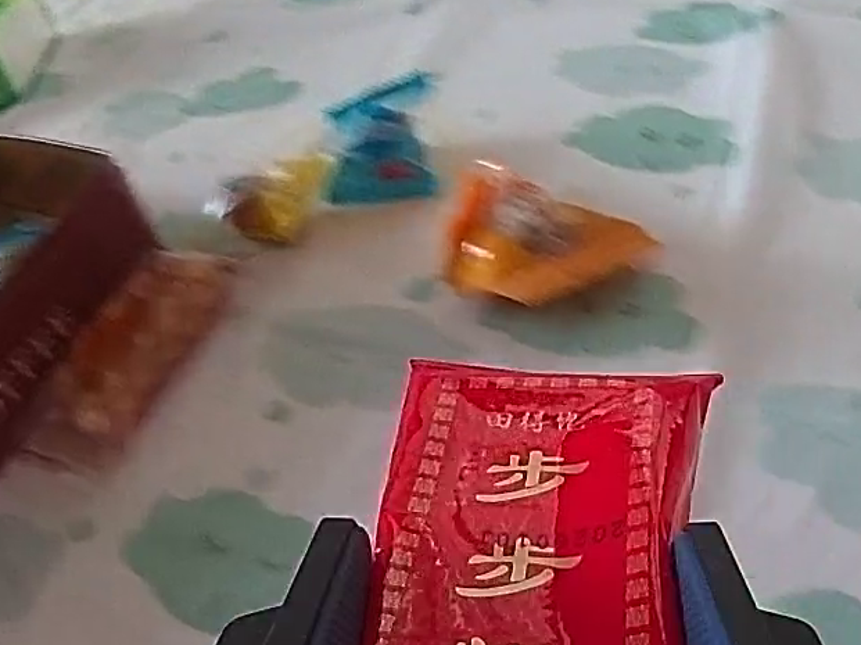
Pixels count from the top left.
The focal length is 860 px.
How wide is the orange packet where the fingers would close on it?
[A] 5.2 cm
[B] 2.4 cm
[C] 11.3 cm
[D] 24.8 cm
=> [A]
